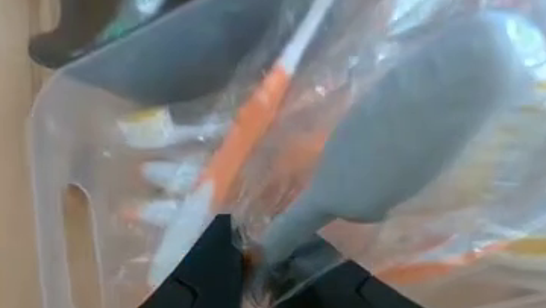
<question>distance the point at (150,2) and the orange toothbrush located at (257,117)
Roughly is fine.</question>
<answer>about 63 mm</answer>
<question>The orange toothbrush located at (257,117): less than 70 mm from camera? Answer yes or no.</question>
<answer>no</answer>
<question>Give me the depth of the point at (504,298). Roughly is fine.</question>
<answer>about 192 mm</answer>
<question>What's the camera depth reading for the point at (170,97)? Roughly is fine.</question>
<answer>about 221 mm</answer>
<question>what is distance of the point at (156,28) to the camera
Roughly is fine.</question>
<answer>about 184 mm</answer>
<question>How long would a straight line from the point at (231,204) to the point at (156,28) be? Roughly is fine.</question>
<answer>about 73 mm</answer>
<question>Which has more distance from the camera: the point at (231,204) or the point at (275,237)?</question>
<answer>the point at (231,204)</answer>
<question>Distance, the point at (170,97) to the point at (146,272)? Roughly is fine.</question>
<answer>about 78 mm</answer>
